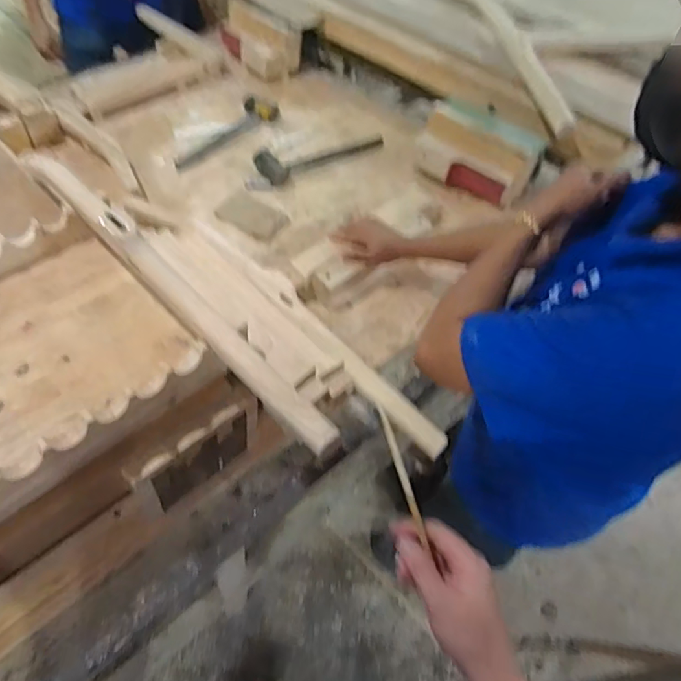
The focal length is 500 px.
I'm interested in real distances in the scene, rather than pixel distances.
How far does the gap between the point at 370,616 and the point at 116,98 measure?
5.001ft

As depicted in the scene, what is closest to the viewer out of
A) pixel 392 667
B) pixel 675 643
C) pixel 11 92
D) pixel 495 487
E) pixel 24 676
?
pixel 24 676

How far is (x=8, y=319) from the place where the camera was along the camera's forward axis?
2.052ft

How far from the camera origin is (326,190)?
1171mm

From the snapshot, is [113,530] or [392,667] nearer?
[113,530]

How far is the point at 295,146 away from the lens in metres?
1.285

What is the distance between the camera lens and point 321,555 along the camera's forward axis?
1392mm

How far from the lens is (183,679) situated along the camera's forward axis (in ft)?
3.760

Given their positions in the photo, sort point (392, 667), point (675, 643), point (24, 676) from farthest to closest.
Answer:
point (675, 643) > point (392, 667) > point (24, 676)

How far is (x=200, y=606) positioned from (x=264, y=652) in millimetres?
236

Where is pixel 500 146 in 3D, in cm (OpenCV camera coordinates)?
(32.7, -40.0, 113.8)

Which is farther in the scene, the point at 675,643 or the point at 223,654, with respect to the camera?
the point at 675,643

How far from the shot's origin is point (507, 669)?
14.53 inches

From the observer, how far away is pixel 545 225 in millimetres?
649

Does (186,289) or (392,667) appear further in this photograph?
(392,667)

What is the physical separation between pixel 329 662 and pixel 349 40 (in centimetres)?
163.0

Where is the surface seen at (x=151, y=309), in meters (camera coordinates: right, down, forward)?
(-0.262, -0.042, 0.672)

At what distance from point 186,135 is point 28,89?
1.207 feet

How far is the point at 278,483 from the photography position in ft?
2.426

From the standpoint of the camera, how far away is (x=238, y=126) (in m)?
1.304

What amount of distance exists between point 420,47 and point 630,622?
1.605 meters

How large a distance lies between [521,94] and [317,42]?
64.9cm

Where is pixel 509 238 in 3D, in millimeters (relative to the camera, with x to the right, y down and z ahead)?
(195, -118, 633)
